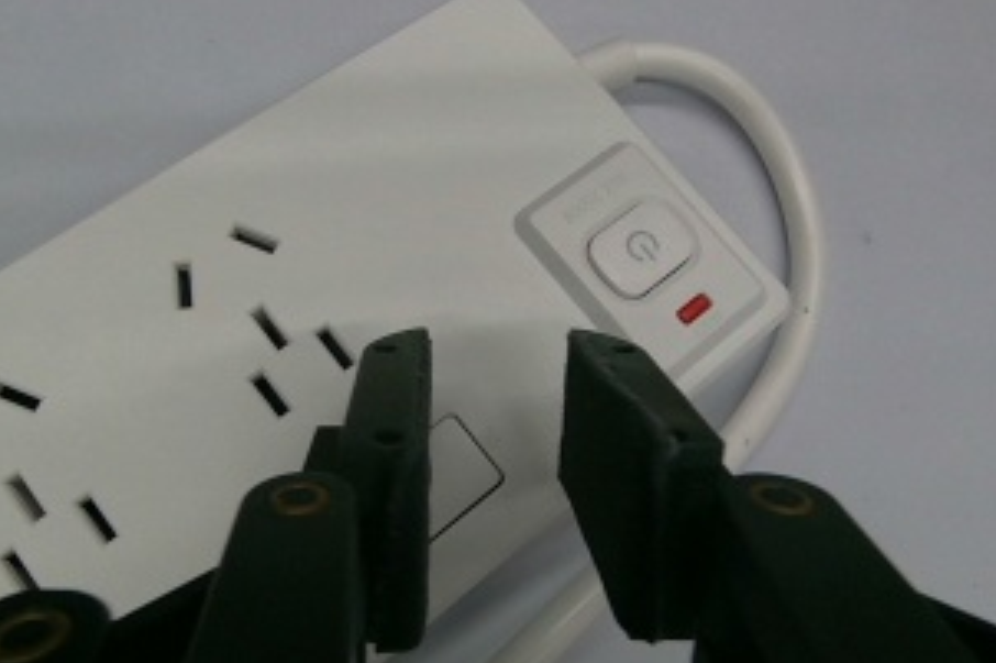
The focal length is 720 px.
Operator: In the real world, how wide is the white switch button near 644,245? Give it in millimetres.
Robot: Around 12 millimetres.
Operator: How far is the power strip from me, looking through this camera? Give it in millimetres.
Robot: Around 107 millimetres.
